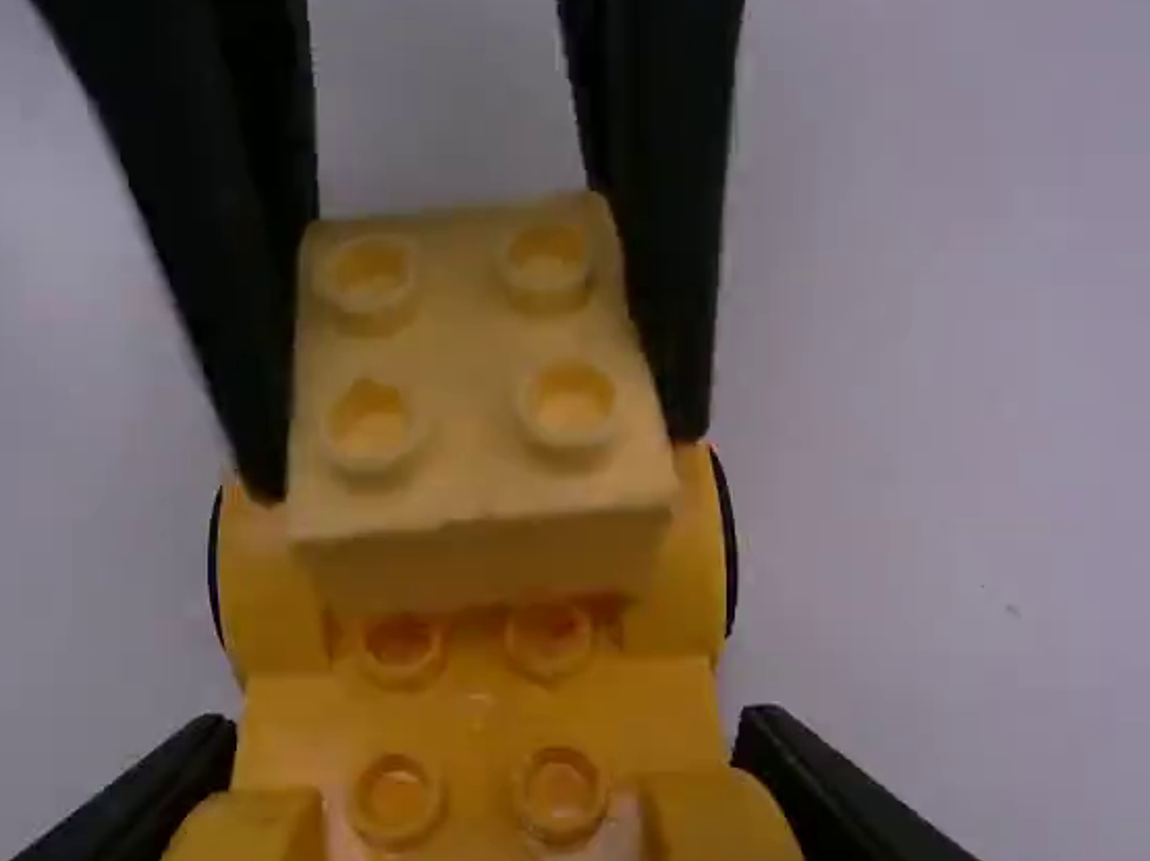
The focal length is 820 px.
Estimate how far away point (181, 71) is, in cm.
6.1
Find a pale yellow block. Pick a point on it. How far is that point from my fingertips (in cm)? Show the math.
Where the fingertips would meet: at (494, 760), depth ≈ 9.5 cm
Pale yellow block: at (482, 519), depth ≈ 6.8 cm
Ahead = object depth − fingertip depth = 6.8 − 9.5 = -2.7 cm
Right of the fingertips ≈ -0.1 cm
Down from the fingertips ≈ -3.0 cm
Straight-line distance = √(ahead² + right² + down²) = √((-2.7)² + (-0.1)² + (-3.0)²) = 4.0 cm
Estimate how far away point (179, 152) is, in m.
0.063
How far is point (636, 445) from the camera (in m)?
0.069
